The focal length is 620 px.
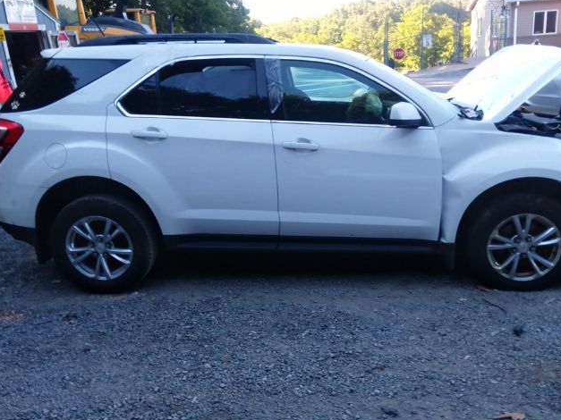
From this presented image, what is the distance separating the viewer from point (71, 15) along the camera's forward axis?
16.6 meters

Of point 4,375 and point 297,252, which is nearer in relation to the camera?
point 4,375

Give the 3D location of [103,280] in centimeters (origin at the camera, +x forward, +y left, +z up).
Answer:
(481, 138, -55)

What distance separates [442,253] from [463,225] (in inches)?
10.5

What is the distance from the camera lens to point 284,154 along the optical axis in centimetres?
461

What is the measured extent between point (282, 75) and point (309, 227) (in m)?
1.18

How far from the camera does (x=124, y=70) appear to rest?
475 cm

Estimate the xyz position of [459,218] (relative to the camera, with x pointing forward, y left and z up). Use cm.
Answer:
(460, -134, -6)

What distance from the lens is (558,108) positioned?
1197cm

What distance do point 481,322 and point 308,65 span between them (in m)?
2.26

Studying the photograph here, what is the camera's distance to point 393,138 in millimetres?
4564

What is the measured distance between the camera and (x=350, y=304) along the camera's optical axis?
4539 mm

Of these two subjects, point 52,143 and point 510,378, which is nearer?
point 510,378

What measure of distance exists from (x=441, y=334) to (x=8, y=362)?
2778mm

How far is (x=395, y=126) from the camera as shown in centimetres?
457

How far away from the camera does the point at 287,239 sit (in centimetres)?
478

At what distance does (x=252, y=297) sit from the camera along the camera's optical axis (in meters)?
4.75

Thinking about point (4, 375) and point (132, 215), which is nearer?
point (4, 375)

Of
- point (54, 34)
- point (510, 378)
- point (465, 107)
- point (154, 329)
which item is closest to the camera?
point (510, 378)

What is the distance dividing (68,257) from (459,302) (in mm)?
2998

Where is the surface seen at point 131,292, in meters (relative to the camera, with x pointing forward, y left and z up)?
(4.91, 1.18, -0.66)

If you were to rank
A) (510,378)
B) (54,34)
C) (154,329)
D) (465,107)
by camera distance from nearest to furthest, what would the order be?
(510,378), (154,329), (465,107), (54,34)

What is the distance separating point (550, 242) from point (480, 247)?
52cm
